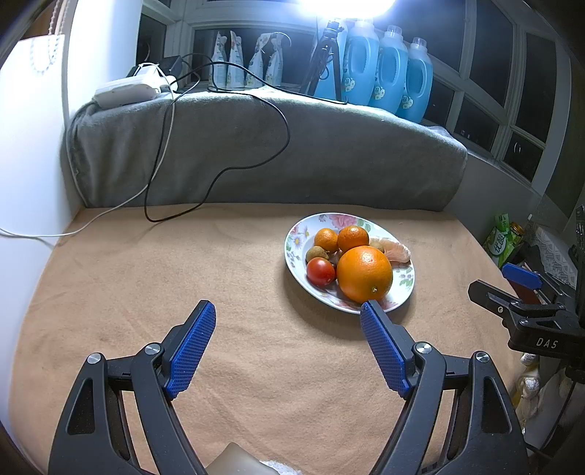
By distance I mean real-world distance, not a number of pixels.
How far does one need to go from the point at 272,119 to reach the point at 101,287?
338 millimetres

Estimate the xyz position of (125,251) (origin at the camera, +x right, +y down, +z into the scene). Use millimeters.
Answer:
(-237, 13, 266)

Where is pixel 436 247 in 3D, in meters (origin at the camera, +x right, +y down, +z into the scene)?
(0.279, 0.009, 0.358)

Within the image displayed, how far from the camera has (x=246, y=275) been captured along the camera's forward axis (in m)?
0.273

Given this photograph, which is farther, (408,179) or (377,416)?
(408,179)

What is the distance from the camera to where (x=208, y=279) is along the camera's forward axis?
0.259 metres

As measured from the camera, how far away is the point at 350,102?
20.55 inches

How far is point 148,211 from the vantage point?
0.342 m

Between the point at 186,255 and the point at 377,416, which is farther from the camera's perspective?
the point at 186,255

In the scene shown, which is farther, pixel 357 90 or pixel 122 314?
pixel 357 90

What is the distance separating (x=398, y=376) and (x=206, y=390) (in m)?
0.171

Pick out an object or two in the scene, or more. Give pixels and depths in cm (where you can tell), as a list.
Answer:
- white wall [22, 146]
- peeled mandarin [393, 250]: 28.7 cm
- grey blanket-covered ledge [256, 146]: 32.8 cm
- flowered plate [294, 244]: 29.1 cm

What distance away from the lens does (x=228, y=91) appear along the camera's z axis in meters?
0.284

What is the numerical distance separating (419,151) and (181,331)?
0.462 meters

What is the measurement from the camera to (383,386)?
176mm

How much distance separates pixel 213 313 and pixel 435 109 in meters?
1.536

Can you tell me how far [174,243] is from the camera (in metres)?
0.295

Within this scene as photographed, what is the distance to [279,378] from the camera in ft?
0.591
